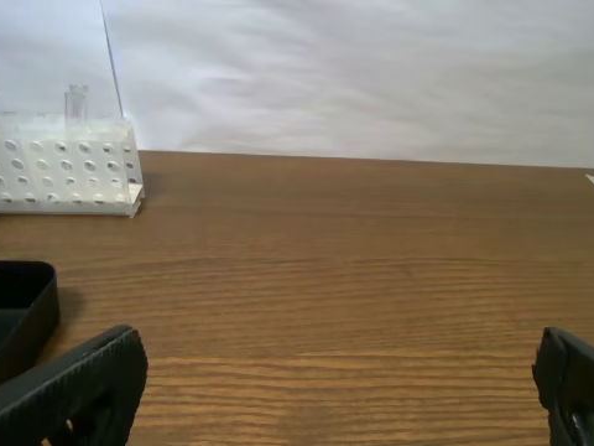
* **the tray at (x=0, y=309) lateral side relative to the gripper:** left
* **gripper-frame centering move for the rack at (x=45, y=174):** 12.2 inches left, then 3.0 inches down
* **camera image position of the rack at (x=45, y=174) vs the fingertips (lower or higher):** higher
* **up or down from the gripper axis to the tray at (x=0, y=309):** down
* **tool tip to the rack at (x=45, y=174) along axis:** 12.3 inches
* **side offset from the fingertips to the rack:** 12.2 inches left
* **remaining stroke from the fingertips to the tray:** 6.7 inches
